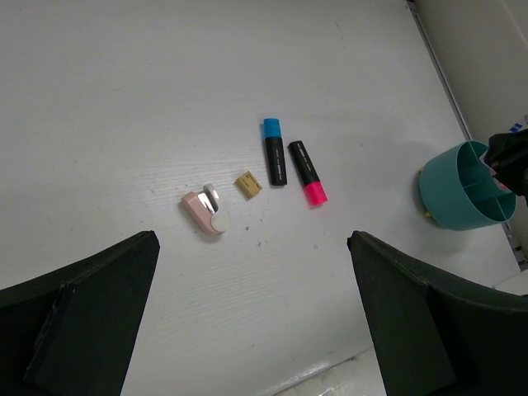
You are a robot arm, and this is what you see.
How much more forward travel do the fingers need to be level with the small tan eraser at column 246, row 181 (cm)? 22.1 centimetres
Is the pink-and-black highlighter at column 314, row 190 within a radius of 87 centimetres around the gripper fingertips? Yes
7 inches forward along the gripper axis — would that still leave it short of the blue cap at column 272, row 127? Yes
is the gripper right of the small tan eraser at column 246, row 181 Yes
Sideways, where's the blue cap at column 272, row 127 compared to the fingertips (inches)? Right by 0.7 inches
